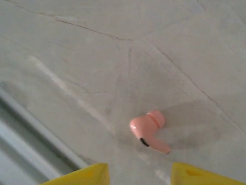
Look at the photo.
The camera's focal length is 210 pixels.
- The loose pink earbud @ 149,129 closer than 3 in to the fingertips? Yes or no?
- yes
